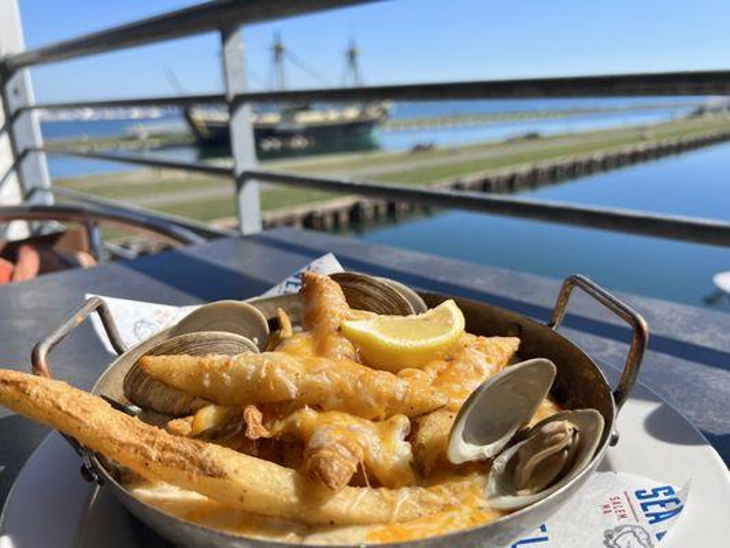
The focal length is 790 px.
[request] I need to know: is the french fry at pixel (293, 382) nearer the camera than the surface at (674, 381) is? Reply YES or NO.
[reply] YES
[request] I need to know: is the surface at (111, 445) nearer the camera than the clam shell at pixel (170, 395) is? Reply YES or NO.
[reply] YES
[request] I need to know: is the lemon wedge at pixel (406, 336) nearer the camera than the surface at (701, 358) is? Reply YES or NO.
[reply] YES
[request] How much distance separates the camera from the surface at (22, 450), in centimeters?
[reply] 32.2 centimeters
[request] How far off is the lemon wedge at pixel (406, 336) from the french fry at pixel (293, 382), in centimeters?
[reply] 5.1 centimeters
